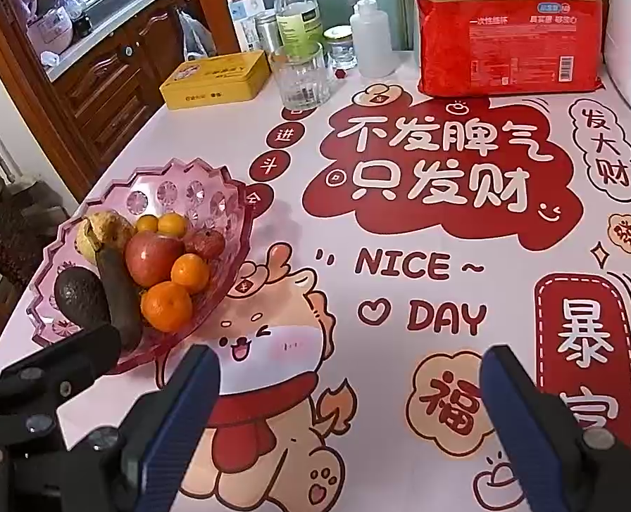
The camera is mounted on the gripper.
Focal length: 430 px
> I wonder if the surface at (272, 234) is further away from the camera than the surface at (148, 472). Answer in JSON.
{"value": true}
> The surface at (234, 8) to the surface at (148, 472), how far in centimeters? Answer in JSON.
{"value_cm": 81.5}
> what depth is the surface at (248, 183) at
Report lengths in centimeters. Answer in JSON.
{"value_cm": 54.9}
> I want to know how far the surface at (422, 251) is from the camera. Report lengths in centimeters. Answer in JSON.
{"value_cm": 42.4}
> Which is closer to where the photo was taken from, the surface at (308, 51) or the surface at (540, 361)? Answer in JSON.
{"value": "surface at (540, 361)"}
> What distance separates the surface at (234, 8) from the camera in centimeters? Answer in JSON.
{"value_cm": 70.2}
